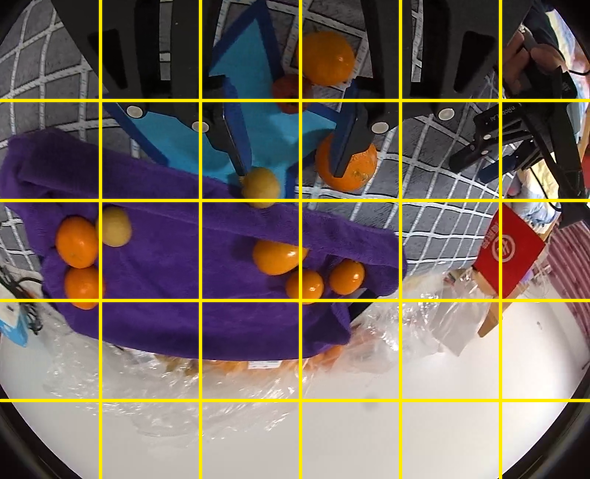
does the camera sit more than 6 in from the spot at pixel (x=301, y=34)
Nope

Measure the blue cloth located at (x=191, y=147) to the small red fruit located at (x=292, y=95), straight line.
About 2.6 in.

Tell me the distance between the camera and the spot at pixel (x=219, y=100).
The camera is 2.6 in from the spot at pixel (x=219, y=100).

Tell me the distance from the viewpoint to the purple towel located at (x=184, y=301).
The depth is 8.0 in.

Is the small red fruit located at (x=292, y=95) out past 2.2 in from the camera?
Yep

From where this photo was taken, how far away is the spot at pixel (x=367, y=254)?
The spot at pixel (x=367, y=254) sits about 6.7 in away.

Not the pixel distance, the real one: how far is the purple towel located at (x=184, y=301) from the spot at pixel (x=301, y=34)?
Just about 9.5 in.

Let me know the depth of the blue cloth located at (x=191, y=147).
4.8 in or so.

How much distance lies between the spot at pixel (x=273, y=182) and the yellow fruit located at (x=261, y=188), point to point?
Best guess: 0.3 in.

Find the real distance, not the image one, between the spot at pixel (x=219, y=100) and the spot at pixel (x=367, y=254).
Straight line: 5.8 in.

